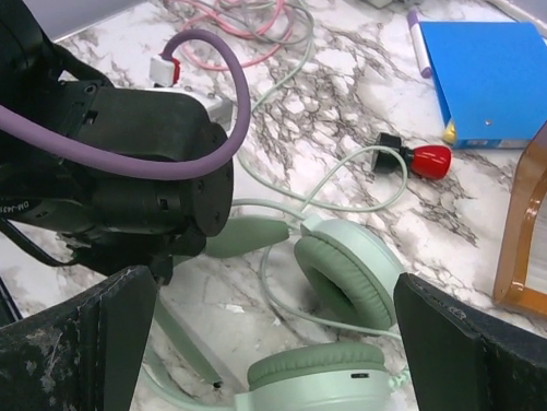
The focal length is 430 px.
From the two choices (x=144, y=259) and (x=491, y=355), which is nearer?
(x=491, y=355)

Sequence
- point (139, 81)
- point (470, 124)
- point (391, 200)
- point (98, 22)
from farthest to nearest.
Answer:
point (98, 22), point (139, 81), point (470, 124), point (391, 200)

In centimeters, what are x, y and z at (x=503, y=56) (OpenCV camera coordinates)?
(29.4, -19.0, 54.4)

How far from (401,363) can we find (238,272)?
16.7 centimetres

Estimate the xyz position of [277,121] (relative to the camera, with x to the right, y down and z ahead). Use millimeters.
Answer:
(5, -97, 506)

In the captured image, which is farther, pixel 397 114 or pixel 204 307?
pixel 397 114

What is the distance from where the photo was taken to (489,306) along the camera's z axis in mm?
382

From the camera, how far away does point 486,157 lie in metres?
0.47

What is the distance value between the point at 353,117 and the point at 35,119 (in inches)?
14.81

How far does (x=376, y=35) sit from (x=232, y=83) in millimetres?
211

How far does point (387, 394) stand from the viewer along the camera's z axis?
0.27 meters

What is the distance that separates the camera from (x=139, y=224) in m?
0.21

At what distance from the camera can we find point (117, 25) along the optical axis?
606 mm

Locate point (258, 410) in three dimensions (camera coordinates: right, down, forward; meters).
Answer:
(-0.010, 0.135, 0.274)

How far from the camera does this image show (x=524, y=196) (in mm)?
401

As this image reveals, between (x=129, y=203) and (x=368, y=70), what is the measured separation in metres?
0.43

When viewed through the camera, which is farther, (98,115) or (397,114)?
(397,114)

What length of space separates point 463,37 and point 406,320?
0.55 metres

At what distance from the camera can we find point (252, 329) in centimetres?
37.6

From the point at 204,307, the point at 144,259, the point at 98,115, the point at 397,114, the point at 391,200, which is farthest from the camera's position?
the point at 397,114

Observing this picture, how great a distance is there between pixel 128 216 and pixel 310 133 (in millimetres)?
324

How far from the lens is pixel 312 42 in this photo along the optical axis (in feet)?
1.90

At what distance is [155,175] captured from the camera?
0.17 m
